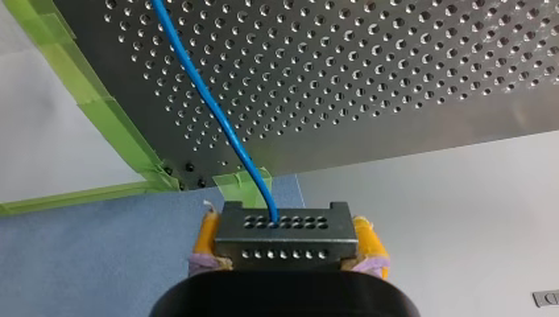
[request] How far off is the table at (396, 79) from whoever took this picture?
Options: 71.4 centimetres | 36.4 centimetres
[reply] 36.4 centimetres
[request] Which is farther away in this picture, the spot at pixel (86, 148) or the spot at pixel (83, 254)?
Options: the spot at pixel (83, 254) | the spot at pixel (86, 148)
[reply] the spot at pixel (83, 254)
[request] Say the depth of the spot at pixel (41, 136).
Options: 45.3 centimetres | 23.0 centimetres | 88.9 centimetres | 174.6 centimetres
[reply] 45.3 centimetres
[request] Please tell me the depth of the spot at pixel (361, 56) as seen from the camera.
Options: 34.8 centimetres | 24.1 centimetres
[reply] 34.8 centimetres
